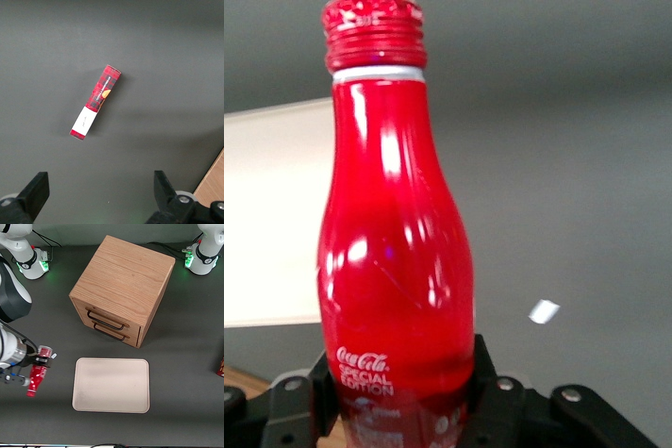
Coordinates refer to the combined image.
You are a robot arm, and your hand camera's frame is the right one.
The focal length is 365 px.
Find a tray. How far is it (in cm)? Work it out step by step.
Position in the image: (225, 226)
Edges: (225, 114), (237, 326)
Size in the image = sqrt((237 - 225)^2 + (326 - 114)^2) = 212 px
Physical size ≈ 27.4 cm
Depth = focal length * physical size / size in the image = 365 * 27.4 / 212 = 47.2 cm
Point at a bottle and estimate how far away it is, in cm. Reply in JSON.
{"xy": [395, 255], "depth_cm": 8.9}
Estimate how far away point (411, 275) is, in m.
0.090
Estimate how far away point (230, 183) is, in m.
0.452
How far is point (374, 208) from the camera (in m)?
0.089
